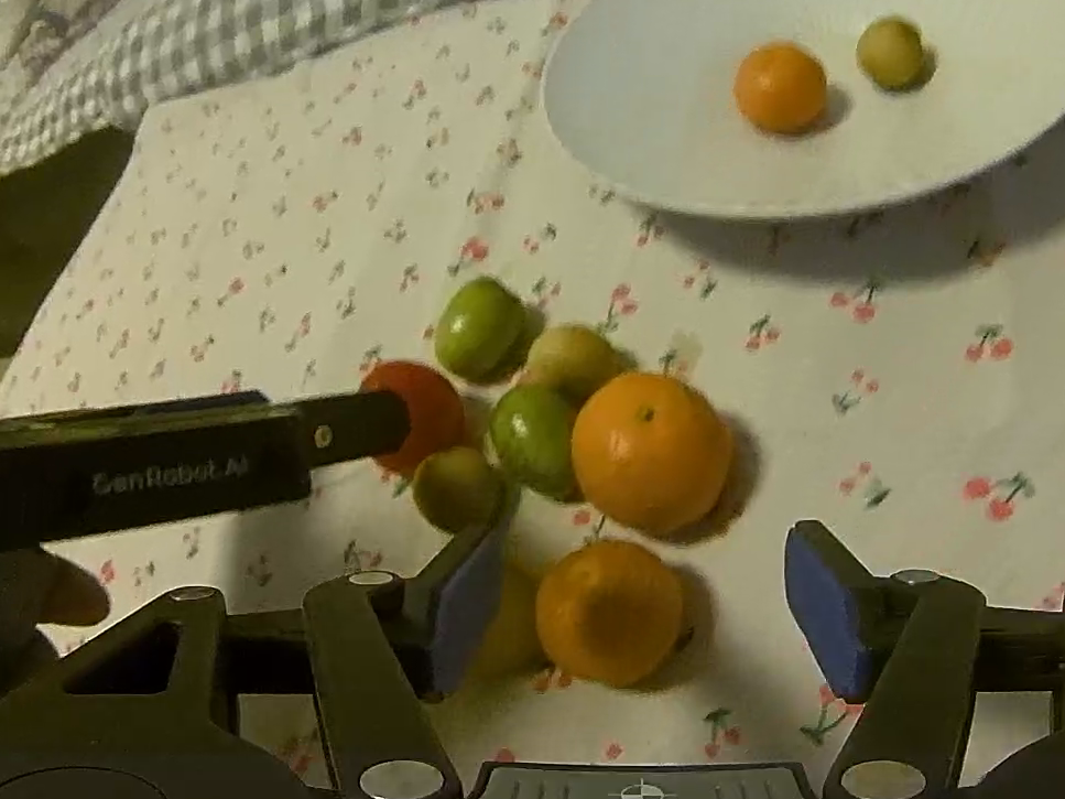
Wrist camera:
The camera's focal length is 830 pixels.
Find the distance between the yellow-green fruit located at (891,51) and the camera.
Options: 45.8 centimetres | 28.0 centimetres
28.0 centimetres
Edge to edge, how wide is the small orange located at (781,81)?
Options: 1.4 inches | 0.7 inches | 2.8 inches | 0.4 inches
1.4 inches
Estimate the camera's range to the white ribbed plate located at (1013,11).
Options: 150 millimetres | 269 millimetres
269 millimetres
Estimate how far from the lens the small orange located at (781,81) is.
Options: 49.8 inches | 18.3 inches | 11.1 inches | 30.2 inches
11.1 inches
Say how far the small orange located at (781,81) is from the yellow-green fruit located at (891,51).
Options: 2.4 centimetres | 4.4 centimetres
4.4 centimetres
